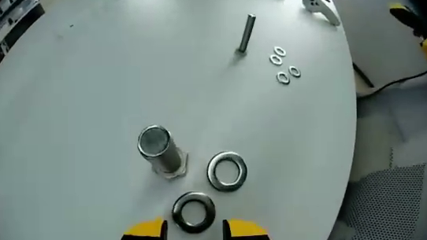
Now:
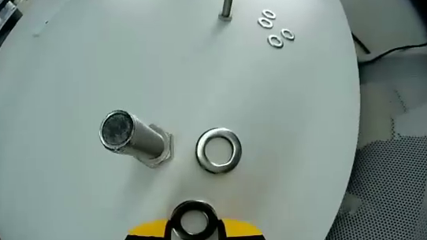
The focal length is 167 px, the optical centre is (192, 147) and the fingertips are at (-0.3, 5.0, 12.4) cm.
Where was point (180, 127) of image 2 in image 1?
[194, 147]
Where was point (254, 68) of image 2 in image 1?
[262, 101]
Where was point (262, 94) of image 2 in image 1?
[268, 125]
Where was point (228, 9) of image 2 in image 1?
[245, 45]
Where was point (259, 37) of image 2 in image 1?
[269, 73]
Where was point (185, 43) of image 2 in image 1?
[204, 72]
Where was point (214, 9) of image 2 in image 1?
[232, 42]
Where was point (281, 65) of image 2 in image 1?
[287, 100]
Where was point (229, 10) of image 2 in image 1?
[246, 46]
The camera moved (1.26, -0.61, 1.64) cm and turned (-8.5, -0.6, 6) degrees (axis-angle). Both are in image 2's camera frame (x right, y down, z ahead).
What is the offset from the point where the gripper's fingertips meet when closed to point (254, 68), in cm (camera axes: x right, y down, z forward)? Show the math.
In image 1: (262, 101)
Lens distortion: too large to triangulate
Depth by eye ≈ 13.6 cm
Right of the camera ≈ 5.7 cm
Down from the camera ≈ -7.4 cm
Offset = (right, down, depth) − fingertips = (5.7, -7.4, 13.6) − (-0.3, 5.0, 12.4) = (6.0, -12.4, 1.2) cm
Between the fingers? no
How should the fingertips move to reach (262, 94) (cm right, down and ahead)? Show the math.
In image 1: (268, 125)
Lens distortion: too large to triangulate
Depth by eye ≈ 13.3 cm
Right of the camera ≈ 6.2 cm
Down from the camera ≈ -4.6 cm
Offset = (right, down, depth) − fingertips = (6.2, -4.6, 13.3) − (-0.3, 5.0, 12.4) = (6.5, -9.6, 0.9) cm
Between the fingers? no
